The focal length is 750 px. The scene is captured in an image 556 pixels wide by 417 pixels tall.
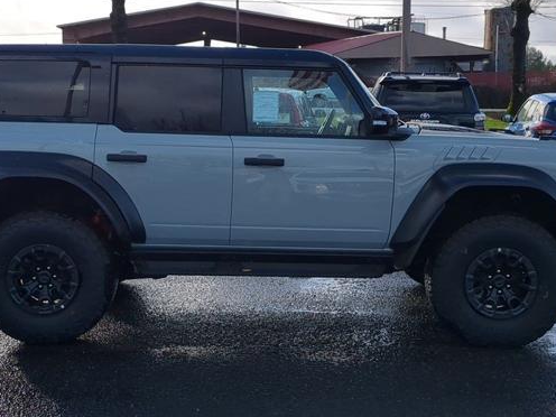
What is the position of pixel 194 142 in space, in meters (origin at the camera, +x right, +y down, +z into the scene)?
(-0.57, -0.45, 5.09)

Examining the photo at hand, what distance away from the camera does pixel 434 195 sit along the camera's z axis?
5.11 m

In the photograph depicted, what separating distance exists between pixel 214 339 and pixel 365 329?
1.16 metres

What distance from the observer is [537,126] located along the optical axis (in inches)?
469

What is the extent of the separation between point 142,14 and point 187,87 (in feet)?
110

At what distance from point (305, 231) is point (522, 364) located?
1.68 metres

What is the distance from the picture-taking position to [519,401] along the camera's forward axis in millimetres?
4468

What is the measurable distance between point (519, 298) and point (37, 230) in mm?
3354

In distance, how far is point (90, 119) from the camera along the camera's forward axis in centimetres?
512

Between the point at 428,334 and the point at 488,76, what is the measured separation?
35710mm

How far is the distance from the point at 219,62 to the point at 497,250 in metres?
2.33

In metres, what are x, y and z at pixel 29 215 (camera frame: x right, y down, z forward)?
(-1.71, 0.05, 5.14)

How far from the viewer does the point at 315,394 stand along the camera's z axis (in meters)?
4.55

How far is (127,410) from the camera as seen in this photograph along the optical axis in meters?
4.28

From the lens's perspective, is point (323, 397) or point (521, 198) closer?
point (323, 397)

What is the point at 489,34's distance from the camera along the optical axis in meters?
53.3

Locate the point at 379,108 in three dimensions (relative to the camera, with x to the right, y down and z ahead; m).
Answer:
(0.70, -0.69, 5.16)

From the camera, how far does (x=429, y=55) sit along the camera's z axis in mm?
37904

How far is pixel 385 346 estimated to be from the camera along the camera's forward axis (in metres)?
5.38
